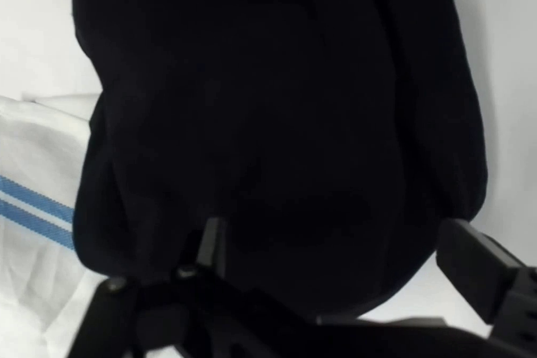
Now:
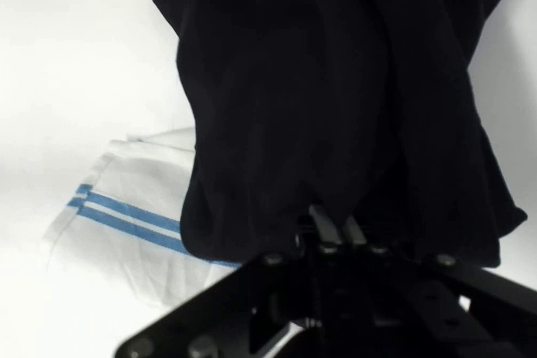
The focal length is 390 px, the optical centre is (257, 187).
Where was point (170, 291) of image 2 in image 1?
[32, 288]
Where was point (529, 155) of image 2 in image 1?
hidden
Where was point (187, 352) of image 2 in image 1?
on the gripper
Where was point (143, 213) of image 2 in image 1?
[19, 189]
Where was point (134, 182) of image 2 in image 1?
[14, 150]
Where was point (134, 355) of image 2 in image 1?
on the gripper
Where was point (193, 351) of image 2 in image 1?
on the gripper
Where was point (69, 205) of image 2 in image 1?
out of view
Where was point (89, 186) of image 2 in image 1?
out of view
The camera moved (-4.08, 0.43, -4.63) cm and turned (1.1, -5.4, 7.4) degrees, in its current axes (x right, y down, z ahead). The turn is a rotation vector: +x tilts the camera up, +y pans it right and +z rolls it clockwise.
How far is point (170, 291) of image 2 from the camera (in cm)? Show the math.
In image 1: (32, 288)
Lens distortion: small
Corrected for the turn = (32, 288) rotated by (-1.1, 5.4, -7.4) degrees = (92, 316)
Disparity in x = 92 - 170 = -78 px
Pixels from centre = 92 - 257 = -165 px
Depth = (focal length × move right - pixels from centre × move ahead) / disparity = (390 × (-4.08) - (-165) × (-4.63)) / (-78) = (-1591.2 - 763.95) / (-78) = -2355.15 / (-78) = 30.2 cm
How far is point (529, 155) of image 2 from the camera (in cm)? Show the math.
In image 1: hidden, so can't triangulate
Depth ≈ 25.5 cm
